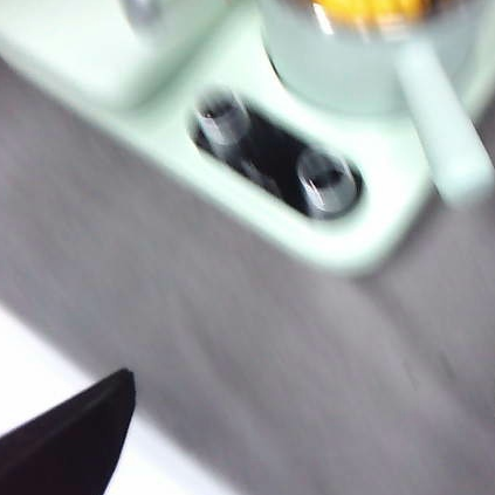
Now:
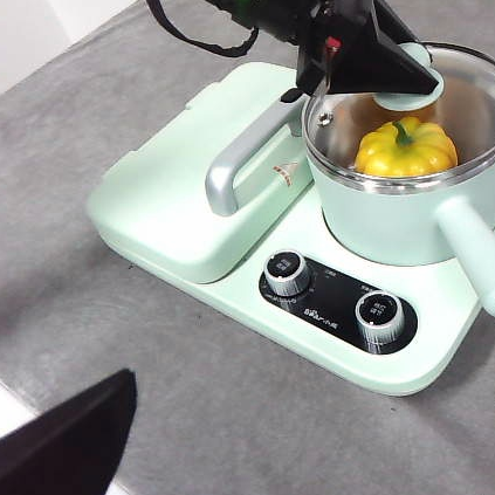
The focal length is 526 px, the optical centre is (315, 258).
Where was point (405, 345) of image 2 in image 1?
[349, 212]
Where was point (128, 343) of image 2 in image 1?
[37, 180]
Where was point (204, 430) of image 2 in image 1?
[129, 282]
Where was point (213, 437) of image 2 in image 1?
[140, 290]
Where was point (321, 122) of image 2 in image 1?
out of view
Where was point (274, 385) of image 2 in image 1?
[206, 242]
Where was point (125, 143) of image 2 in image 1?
out of view
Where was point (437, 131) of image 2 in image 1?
out of view
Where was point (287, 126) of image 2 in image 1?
out of view
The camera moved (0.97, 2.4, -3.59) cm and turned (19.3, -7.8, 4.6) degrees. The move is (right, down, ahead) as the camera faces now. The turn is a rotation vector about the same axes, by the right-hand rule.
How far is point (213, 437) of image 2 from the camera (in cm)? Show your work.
Same point in image 1: (140, 290)
Lens distortion: small
With the camera's turn undone = (140, 290) rotated by (-19.3, 7.8, -4.6) degrees = (216, 487)
Disparity in y = 487 - 437 = 50 px
Pixels from centre = 487 - 258 = 229 px
Depth = (focal length * move down - pixels from centre * move ahead) / disparity = (526 * 2.4 - 229 * (-3.59)) / 50 = (1262.4 - (-822.11)) / 50 = 2084.51 / 50 = 41.7 cm
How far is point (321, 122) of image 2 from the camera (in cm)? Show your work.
Same point in image 1: out of view, so can't triangulate
Depth ~ 40.3 cm
